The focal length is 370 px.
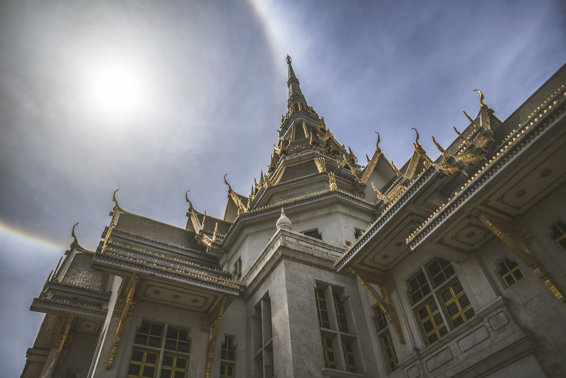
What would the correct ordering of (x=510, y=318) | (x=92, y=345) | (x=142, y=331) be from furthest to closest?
(x=92, y=345) → (x=142, y=331) → (x=510, y=318)

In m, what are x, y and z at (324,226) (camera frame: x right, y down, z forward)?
(2.21, 1.98, 19.72)

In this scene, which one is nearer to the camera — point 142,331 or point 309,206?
point 142,331

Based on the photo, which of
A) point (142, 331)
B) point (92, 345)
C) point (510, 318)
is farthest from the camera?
point (92, 345)

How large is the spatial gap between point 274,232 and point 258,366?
24.8 ft

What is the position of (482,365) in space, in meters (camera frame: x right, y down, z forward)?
(5.35, 4.73, 9.91)

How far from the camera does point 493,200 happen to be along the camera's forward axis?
10.2m

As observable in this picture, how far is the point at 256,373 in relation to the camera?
1462cm

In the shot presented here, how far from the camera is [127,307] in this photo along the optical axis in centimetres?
1423

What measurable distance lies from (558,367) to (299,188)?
16.7 metres

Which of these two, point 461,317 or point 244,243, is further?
point 244,243

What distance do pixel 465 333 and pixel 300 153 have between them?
21196mm

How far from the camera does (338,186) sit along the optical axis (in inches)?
942

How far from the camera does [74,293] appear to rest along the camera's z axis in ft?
65.7

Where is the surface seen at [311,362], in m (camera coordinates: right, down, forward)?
(0.95, 5.83, 12.45)

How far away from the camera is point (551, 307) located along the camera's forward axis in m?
9.26

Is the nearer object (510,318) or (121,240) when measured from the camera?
(510,318)

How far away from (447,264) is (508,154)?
474 cm

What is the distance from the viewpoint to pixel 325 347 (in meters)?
13.6

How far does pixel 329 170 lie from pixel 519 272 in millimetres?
16189

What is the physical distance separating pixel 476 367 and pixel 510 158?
5.65 m

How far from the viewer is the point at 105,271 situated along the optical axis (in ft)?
44.8

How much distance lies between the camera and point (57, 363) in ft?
59.7
